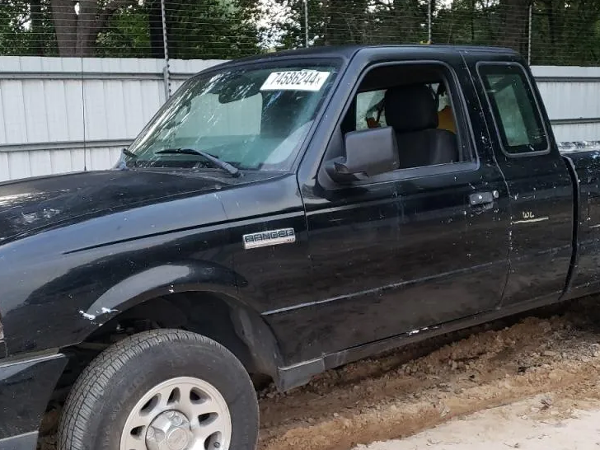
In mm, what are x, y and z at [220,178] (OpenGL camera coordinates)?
(-363, 210, -3773)

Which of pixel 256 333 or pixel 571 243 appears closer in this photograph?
pixel 256 333

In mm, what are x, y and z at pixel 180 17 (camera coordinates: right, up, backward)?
(-2029, 3509, -14291)

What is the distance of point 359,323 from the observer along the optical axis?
4027 millimetres

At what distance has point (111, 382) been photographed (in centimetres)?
312

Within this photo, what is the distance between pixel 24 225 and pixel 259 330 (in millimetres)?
1141

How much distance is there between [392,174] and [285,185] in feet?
2.21

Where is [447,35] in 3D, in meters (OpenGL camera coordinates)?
(3.05, 3.89, -17.42)

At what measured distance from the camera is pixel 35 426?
120 inches

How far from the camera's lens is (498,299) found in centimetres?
470

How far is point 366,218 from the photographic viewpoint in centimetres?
397

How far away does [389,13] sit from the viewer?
55.3 feet

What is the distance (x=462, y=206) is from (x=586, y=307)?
8.90 feet

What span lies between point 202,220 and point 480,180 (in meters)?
1.77

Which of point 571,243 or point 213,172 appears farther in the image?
point 571,243

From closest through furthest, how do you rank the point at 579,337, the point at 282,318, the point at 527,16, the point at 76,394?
the point at 76,394
the point at 282,318
the point at 579,337
the point at 527,16

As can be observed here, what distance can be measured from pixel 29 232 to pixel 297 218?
46.7 inches

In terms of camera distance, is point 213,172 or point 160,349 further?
point 213,172

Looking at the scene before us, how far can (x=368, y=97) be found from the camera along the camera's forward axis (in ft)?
15.1

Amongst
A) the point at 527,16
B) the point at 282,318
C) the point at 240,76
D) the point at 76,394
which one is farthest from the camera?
the point at 527,16

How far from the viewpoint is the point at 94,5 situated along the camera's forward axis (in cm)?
1605

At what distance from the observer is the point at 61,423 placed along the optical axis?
10.4 feet

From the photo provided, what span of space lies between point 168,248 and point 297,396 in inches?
77.7
